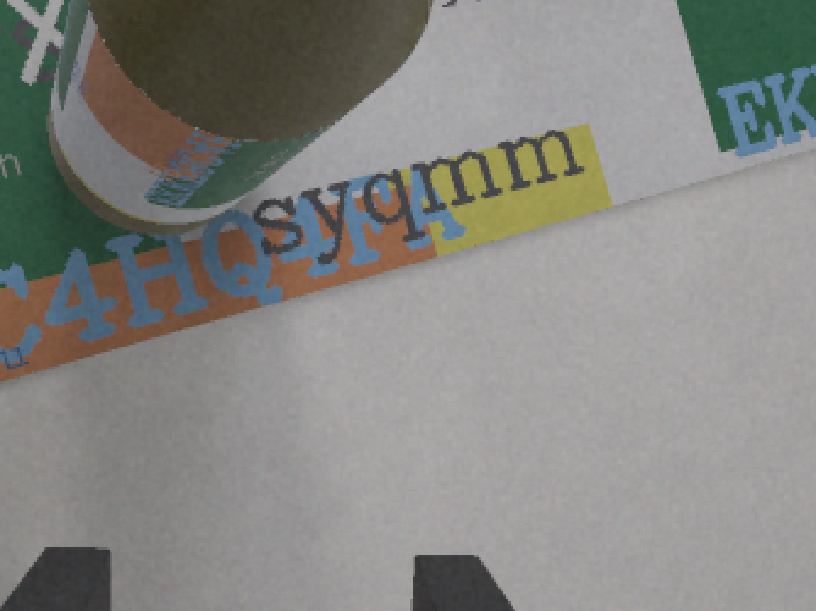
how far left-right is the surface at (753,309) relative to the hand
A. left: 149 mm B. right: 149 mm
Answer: B
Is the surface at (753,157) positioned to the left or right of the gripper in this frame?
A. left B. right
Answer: B
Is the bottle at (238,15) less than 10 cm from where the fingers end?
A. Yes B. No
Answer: A
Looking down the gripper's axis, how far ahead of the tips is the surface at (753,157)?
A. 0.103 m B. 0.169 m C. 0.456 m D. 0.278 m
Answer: B
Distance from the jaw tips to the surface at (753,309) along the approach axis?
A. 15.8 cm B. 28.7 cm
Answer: A
